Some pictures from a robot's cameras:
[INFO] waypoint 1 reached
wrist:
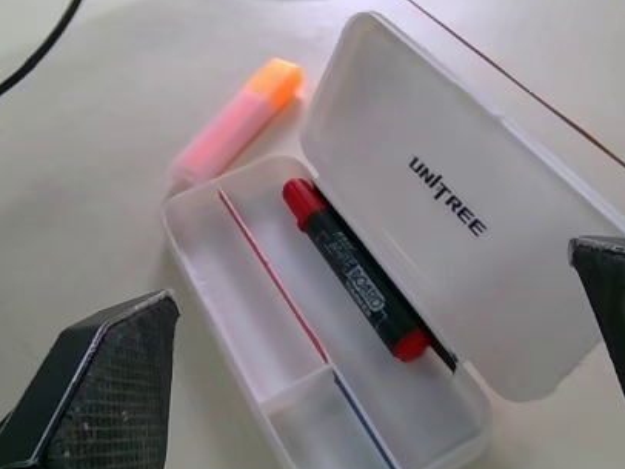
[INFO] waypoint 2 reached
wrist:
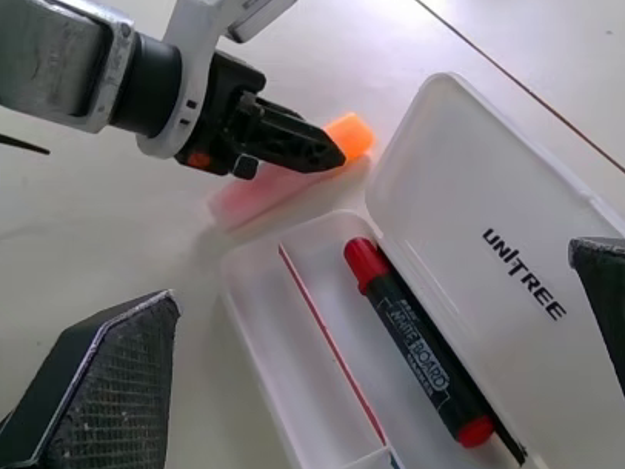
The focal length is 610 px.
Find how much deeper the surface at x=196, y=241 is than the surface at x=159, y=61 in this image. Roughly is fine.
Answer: 7 cm
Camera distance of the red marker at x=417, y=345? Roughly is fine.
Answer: 28 cm
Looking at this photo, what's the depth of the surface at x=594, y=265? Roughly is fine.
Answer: 10 cm
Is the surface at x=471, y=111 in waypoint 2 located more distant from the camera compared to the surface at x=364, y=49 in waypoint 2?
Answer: nope
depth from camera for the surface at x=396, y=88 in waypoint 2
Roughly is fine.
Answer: 44 cm
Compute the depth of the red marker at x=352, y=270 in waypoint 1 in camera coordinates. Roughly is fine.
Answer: 30 cm
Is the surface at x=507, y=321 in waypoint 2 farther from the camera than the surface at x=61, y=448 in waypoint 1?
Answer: yep
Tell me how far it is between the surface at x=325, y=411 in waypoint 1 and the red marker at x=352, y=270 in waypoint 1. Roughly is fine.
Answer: 7 cm
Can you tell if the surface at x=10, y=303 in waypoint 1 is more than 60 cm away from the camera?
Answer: nope
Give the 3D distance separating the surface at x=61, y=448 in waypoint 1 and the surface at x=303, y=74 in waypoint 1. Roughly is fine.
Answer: 38 cm
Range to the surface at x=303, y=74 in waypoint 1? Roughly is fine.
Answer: 42 cm
